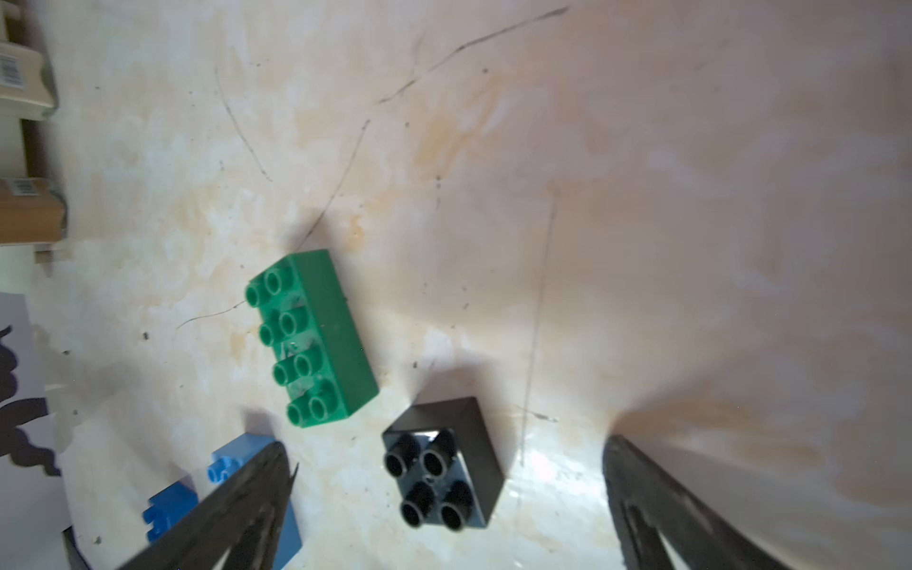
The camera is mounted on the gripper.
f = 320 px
- In which direction and by how much should the end effector translate sideways to align with the black square studded brick @ (444, 474)?
- It comes to 0.1 centimeters left.
- Give me the depth of the black square studded brick @ (444, 474).
- That's 9.8 centimeters.
